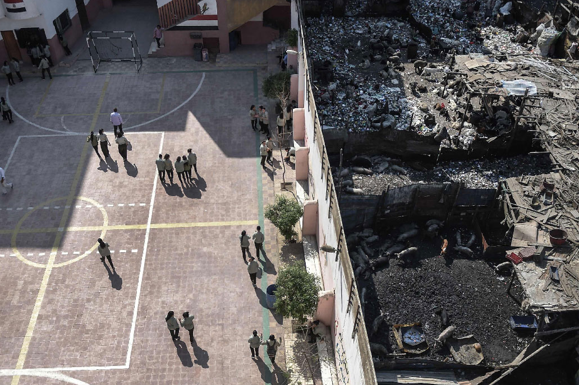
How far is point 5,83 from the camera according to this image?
2973cm

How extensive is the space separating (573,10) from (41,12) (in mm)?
28667

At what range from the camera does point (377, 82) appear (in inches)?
1066

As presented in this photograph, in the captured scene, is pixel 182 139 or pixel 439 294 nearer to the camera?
pixel 439 294

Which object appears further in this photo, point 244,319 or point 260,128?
point 260,128

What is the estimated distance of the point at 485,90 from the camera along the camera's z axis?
24154 mm

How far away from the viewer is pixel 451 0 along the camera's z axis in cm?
3426

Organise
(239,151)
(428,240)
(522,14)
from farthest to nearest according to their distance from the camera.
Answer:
(522,14) > (239,151) > (428,240)

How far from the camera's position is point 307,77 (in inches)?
909

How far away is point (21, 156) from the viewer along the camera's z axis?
24824mm

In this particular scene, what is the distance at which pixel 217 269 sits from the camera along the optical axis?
1990cm

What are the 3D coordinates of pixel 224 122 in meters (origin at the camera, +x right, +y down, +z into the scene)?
(-3.40, -3.65, 27.43)

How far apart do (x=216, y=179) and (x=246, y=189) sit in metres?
1.56

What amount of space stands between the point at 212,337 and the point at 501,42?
75.7 feet

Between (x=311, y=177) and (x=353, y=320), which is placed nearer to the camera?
(x=353, y=320)

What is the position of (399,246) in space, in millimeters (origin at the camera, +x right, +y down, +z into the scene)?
(4194, 2064, 20188)

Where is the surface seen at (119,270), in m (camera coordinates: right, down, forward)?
(-6.51, 3.00, 19.72)

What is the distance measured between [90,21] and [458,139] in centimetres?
2579

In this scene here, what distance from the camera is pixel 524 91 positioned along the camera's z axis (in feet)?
77.7

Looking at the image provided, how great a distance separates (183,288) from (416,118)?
1307 cm

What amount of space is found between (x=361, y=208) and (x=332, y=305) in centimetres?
461

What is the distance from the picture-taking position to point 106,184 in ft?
76.9

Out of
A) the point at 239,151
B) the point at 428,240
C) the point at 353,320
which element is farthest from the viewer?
the point at 239,151
